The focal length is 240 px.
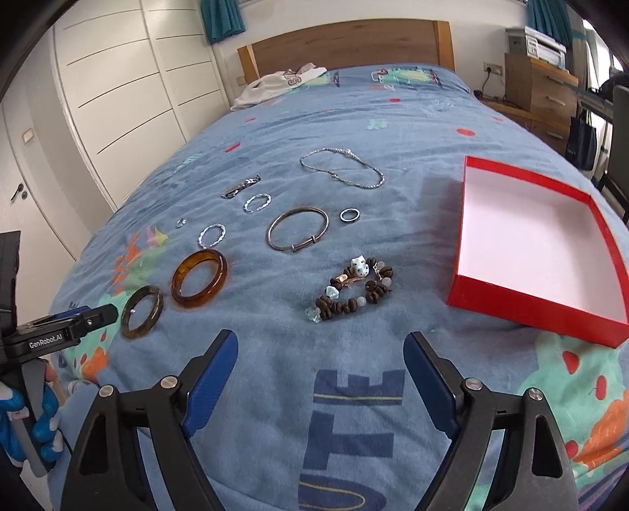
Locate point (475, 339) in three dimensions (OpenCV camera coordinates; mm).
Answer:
(111, 51, 142)

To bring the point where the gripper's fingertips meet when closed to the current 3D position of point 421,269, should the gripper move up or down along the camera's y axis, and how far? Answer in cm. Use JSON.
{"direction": "up", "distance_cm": 3.5}

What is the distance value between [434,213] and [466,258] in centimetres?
6.4

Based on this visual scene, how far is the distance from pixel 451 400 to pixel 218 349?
0.298 ft

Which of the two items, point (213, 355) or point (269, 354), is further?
point (269, 354)

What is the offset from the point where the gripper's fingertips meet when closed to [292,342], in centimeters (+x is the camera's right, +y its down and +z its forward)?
(-2.2, 2.0, 4.8)

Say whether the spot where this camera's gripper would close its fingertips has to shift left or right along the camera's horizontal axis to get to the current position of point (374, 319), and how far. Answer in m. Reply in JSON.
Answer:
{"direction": "right", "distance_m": 0.039}

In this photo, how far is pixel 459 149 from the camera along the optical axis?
0.331 meters

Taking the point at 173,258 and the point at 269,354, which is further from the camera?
the point at 173,258

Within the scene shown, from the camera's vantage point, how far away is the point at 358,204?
10.36 inches

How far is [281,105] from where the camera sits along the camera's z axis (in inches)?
34.59

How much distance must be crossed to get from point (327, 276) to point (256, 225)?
0.417 feet

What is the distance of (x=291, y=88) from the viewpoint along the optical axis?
3.625 ft

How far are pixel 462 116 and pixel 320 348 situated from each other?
0.701 meters

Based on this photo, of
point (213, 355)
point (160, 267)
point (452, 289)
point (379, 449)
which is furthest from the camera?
point (160, 267)

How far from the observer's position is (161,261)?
0.288 meters

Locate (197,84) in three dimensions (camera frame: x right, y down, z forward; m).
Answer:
(-0.915, -1.370, 1.241)

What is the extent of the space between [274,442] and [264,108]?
47.47 inches

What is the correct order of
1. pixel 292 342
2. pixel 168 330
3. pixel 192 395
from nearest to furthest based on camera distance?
pixel 192 395
pixel 292 342
pixel 168 330

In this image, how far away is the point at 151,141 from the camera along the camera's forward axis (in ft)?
3.330

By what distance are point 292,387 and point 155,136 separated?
1552 millimetres

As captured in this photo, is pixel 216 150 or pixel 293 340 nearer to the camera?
pixel 293 340

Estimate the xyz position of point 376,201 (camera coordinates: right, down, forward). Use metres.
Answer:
(0.062, -0.074, 0.259)

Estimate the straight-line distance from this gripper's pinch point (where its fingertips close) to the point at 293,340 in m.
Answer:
0.056

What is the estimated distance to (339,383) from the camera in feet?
0.495

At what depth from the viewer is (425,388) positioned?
8.1cm

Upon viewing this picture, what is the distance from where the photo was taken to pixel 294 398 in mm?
151
